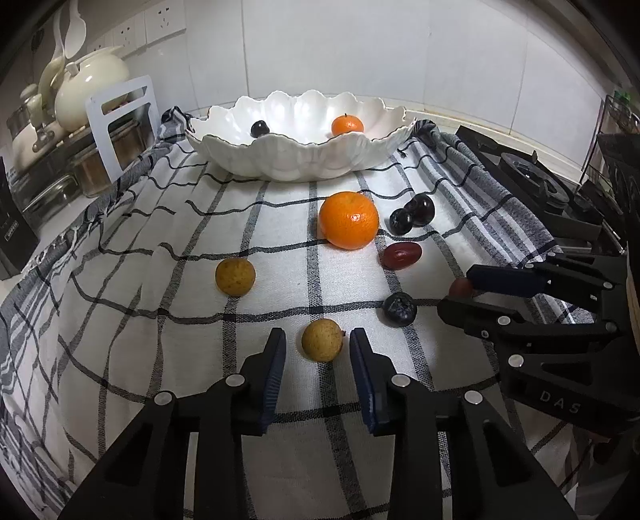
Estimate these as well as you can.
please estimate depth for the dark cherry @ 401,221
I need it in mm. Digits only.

188

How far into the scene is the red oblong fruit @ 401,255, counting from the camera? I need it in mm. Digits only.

166

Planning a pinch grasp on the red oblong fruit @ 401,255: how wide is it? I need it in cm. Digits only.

1.9

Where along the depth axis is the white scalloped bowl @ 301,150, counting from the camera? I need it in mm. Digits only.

181

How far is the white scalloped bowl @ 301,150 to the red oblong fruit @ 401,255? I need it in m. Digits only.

0.113

